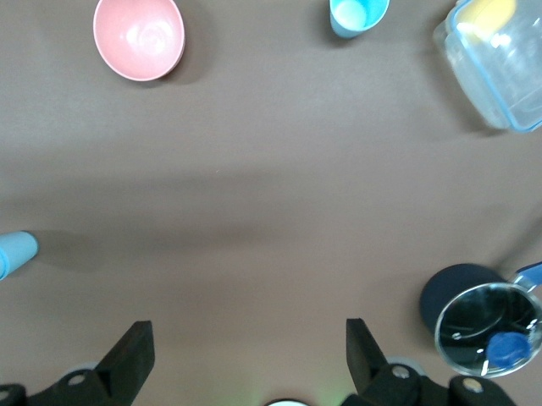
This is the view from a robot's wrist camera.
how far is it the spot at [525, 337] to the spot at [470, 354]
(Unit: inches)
4.2 in

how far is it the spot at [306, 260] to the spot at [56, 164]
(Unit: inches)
18.9 in

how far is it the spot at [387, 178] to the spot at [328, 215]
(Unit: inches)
4.6 in

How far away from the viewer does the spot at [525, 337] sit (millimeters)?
470 mm

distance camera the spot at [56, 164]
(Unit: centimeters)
57.9 cm

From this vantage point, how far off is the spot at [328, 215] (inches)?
22.5 in

